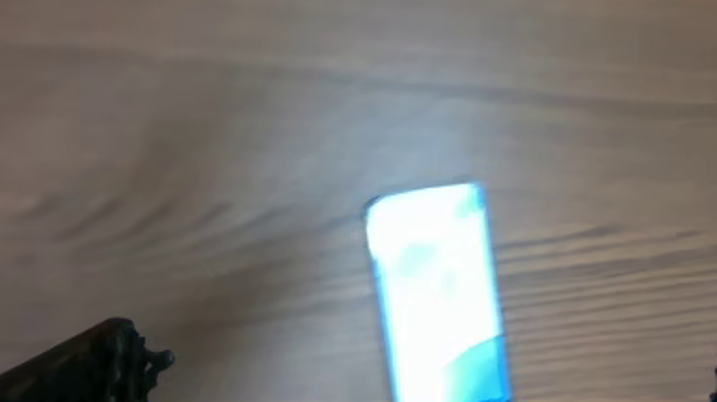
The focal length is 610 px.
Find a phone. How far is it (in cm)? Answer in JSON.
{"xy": [427, 222], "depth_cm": 39.2}
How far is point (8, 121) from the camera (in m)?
0.346
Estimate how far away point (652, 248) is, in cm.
44.4
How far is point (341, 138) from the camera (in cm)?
39.4
